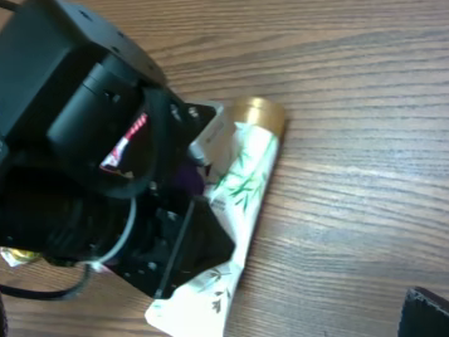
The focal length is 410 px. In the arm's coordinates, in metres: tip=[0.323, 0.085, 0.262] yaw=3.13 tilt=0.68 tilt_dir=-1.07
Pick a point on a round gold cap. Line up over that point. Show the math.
Round gold cap: at (255, 111)
Spot straight below the gripper: (319, 245)
Gap right in the image ≈ -0.044 m
Gap up in the image ≈ 0.112 m
Image right, in the arm's axes = (cos(yaw), sin(yaw)) = (cos(3.13), sin(3.13)) = (-1.000, 0.012)
Image up, in the arm's axes = (-sin(yaw), cos(yaw)) = (-0.012, -1.000)
Move = gap right × image right + gap up × image up = -0.044 × (-1.000, 0.012) + 0.112 × (-0.012, -1.000) = (0.043, -0.113) m
Goal = tip + move = (0.323, 0.085) + (0.043, -0.113) = (0.366, -0.028) m
Length of the move = √(0.043² + (-0.113)²) = 0.121 m
Lined up to begin with (within 0.02 m)? 0.121 ≥ 0.02, so no
